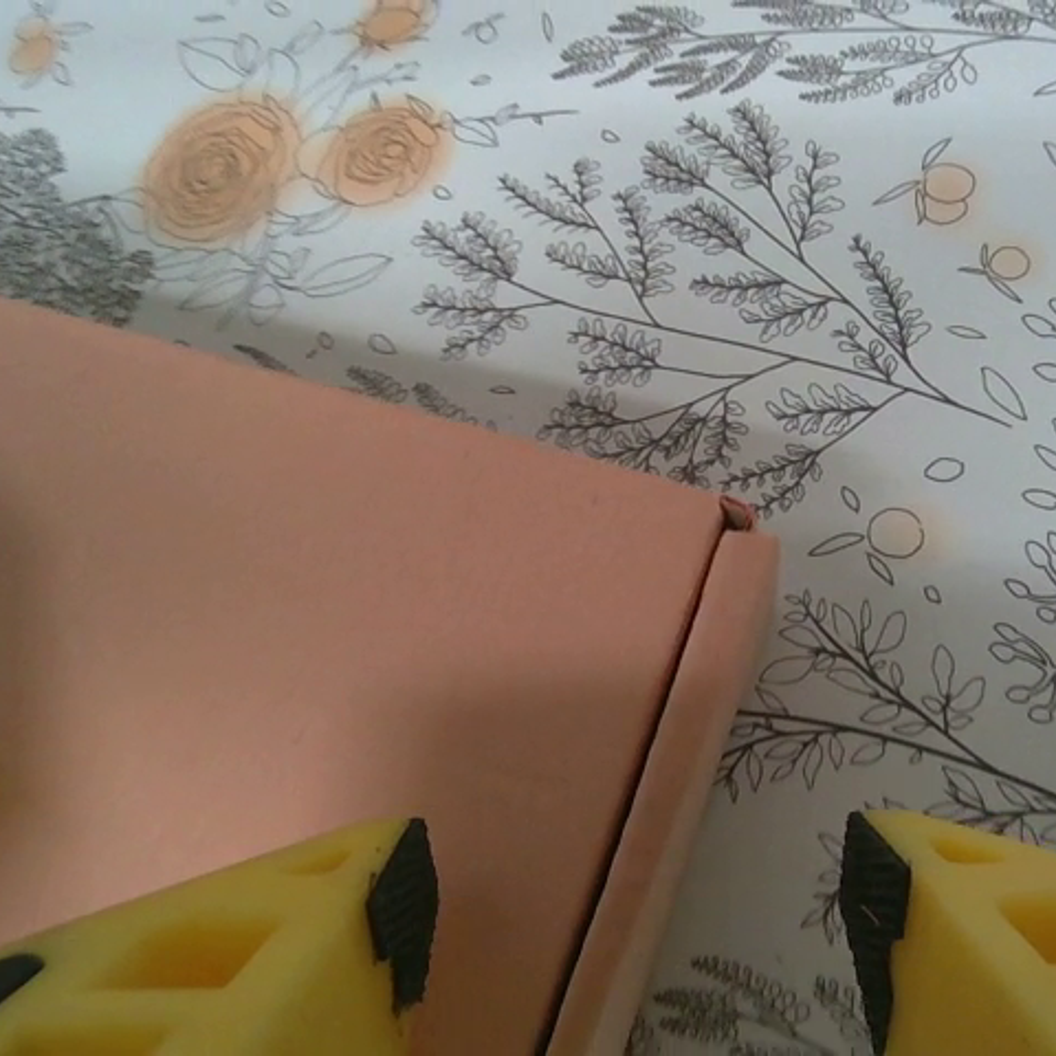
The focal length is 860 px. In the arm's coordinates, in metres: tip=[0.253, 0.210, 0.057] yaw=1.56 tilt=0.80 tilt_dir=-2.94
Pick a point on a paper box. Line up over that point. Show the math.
Paper box: at (293, 639)
Going straight down, the gripper lands at: (659, 851)
Offset right in the image ≈ -0.049 m
Offset up in the image ≈ 0.028 m
Image right, in the arm's axes = (cos(yaw), sin(yaw)) = (cos(1.56), sin(1.56)) = (0.011, 1.000)
Image up, in the arm's axes = (-sin(yaw), cos(yaw)) = (-1.000, 0.011)
Move = offset right × image right + offset up × image up = -0.049 × (0.011, 1.000) + 0.028 × (-1.000, 0.011) = (-0.029, -0.049) m
Target = tip + move = (0.253, 0.210) + (-0.029, -0.049) = (0.224, 0.161) m
Length of the move = √((-0.029)² + (-0.049)²) = 0.057 m
Lined up already (within 0.02 m)? 0.057 ≥ 0.02, so no
